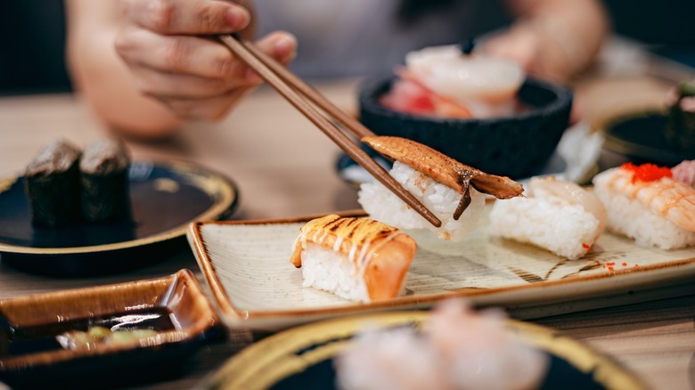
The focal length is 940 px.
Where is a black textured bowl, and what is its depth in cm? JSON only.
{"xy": [480, 134], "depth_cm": 52.3}
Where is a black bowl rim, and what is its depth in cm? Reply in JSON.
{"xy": [528, 114], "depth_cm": 52.8}
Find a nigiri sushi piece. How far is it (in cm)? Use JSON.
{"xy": [431, 190], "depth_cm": 45.7}
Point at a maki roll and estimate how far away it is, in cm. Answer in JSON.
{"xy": [54, 185], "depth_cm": 51.1}
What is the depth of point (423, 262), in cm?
47.0
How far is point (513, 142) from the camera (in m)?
0.530
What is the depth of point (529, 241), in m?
0.478
